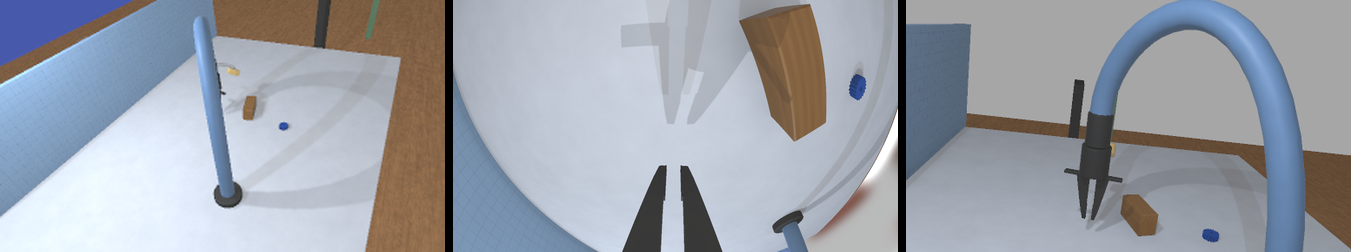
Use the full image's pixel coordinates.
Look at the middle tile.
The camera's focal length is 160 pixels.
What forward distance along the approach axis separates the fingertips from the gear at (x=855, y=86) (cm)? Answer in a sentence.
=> In the gripper's forward direction, the gap from the tips to the gear at (x=855, y=86) measures 3.0 centimeters.
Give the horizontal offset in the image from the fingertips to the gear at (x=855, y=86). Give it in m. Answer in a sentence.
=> The arm's lateral step to align the jaws with the gear at (x=855, y=86) is 0.248 meters right.
